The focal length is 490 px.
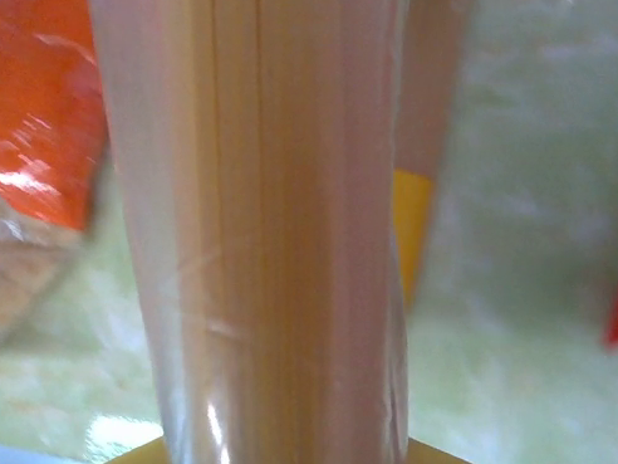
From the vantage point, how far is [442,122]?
257 millimetres

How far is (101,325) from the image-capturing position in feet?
0.873

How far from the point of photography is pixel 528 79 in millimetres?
255

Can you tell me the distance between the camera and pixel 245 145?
5.6 cm

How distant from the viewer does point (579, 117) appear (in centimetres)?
25.0

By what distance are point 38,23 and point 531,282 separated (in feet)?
0.904

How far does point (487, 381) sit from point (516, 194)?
93 mm

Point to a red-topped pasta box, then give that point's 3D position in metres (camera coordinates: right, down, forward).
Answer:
[260, 268], at (-0.006, 0.004, 0.056)

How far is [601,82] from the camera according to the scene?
25.1 cm

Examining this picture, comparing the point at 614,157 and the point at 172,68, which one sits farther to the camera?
the point at 614,157

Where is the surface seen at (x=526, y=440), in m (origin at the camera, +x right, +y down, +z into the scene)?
(0.103, 0.099, 0.233)

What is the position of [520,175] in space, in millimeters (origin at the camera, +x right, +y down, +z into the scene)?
(104, -28, 249)

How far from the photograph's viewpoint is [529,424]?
23.4cm

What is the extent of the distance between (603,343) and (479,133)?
116 mm

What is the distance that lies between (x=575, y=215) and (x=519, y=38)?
0.094 meters

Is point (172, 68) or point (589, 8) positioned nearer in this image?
point (172, 68)

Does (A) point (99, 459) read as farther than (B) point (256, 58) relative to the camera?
Yes

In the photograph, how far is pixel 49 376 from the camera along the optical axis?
10.46 inches
